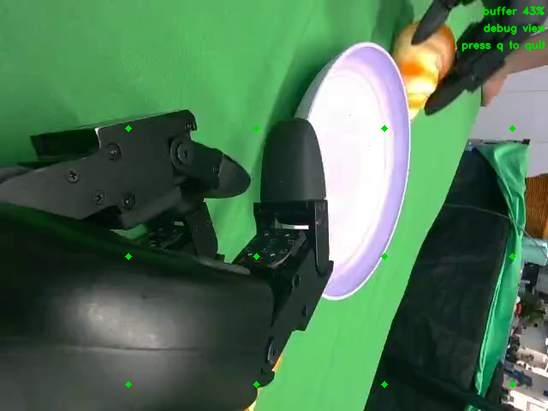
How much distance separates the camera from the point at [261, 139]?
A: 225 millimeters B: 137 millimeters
A
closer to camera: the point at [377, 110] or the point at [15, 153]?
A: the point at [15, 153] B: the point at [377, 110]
A
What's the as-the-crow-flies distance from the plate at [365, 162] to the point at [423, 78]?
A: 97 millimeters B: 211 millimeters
A
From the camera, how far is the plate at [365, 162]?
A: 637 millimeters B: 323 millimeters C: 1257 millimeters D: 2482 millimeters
B
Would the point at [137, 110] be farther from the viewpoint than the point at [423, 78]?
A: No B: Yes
A
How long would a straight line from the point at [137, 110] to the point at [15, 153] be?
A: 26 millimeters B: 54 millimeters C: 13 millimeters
B
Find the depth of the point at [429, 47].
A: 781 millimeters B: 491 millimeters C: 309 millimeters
C
